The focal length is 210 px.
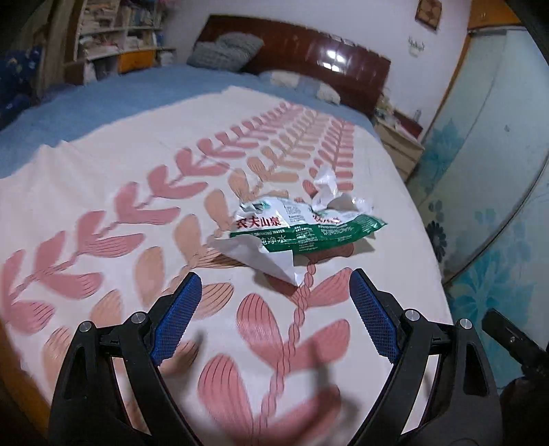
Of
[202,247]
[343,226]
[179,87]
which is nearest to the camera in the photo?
[202,247]

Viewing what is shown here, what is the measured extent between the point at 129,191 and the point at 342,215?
0.302 m

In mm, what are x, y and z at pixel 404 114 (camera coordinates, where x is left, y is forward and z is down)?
(-1216, 1509, -991)

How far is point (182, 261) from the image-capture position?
7.84 inches

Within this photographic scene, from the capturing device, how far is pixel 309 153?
0.510 meters

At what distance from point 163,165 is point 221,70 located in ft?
4.759

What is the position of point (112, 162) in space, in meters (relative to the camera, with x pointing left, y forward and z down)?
(0.286, 0.281, -0.102)

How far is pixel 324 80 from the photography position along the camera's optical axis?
144.9 centimetres

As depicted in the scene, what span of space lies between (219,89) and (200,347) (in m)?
1.013

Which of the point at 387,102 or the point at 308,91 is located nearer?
the point at 308,91

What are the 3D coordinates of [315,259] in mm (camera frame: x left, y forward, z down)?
(-47, 240, 46)

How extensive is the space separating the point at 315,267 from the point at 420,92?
2121 mm

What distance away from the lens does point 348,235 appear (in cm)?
24.2

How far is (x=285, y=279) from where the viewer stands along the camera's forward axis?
190 millimetres

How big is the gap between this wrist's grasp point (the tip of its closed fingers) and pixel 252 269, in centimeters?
8.4

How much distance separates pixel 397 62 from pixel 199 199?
82.05 inches

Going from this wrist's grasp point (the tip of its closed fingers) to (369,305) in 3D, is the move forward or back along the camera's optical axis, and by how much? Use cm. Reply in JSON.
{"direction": "back", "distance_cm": 4.4}

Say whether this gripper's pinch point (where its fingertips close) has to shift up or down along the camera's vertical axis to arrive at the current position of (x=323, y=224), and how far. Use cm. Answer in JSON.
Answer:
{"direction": "up", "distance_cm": 3.1}

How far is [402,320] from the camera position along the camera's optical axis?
6.6 centimetres

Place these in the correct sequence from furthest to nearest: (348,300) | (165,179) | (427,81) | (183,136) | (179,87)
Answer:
1. (427,81)
2. (179,87)
3. (183,136)
4. (165,179)
5. (348,300)

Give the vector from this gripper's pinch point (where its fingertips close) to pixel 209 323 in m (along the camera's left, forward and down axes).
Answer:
(0.053, 0.022, 0.049)

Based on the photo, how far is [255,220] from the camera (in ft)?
0.711

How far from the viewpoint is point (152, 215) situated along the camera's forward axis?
0.235m

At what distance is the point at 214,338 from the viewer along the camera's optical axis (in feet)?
0.467

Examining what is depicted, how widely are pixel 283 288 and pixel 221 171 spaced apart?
0.764 feet

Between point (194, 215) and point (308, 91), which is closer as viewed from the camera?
point (194, 215)

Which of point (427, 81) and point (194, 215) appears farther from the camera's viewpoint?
point (427, 81)
